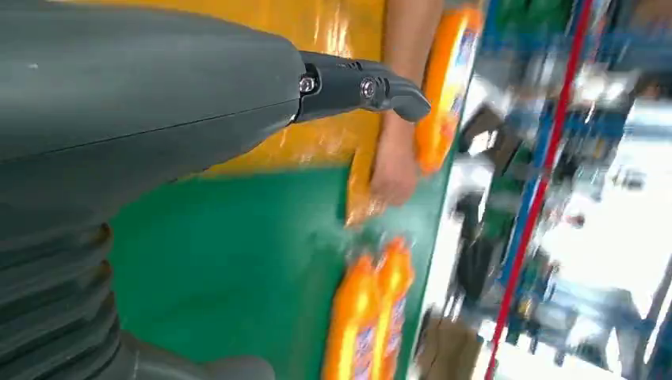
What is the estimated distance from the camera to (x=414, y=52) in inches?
18.22

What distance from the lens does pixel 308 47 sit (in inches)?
14.26

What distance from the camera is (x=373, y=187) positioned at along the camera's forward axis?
1.697 ft

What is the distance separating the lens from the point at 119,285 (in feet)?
0.861

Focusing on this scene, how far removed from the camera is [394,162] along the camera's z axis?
0.522 m

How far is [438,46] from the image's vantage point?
499 mm

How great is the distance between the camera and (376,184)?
517 millimetres

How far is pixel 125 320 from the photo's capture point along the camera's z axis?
27.2cm

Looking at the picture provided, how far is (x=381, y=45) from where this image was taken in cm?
45.4
